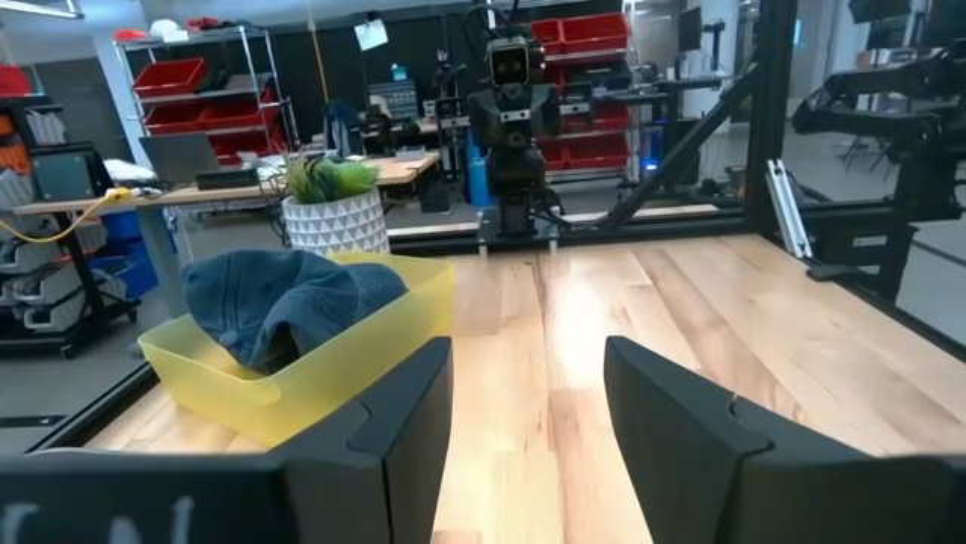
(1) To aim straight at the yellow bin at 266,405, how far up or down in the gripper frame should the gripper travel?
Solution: down 0.156 m
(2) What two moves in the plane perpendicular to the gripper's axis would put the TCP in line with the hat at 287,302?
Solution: left 0.175 m; down 0.101 m
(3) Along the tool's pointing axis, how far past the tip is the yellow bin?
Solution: ~0.208 m
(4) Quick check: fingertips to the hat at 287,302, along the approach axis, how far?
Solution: ~0.271 m
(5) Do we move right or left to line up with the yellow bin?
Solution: left
